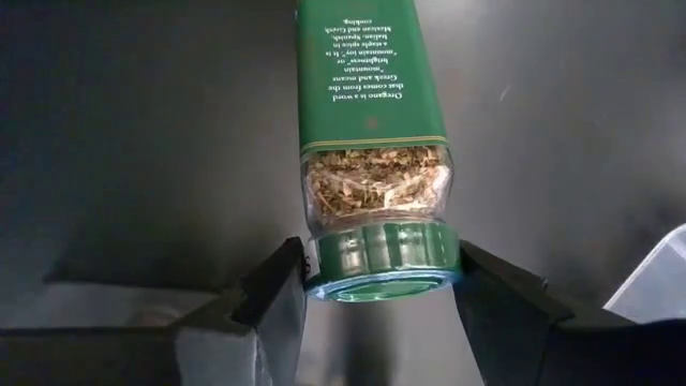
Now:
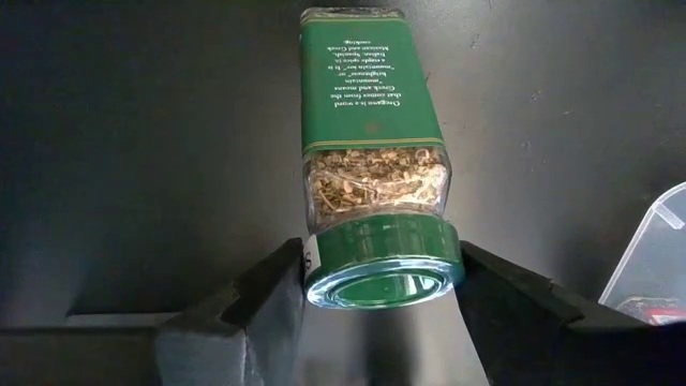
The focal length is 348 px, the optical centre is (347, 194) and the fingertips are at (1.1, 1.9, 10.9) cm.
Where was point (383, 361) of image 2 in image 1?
[363, 357]
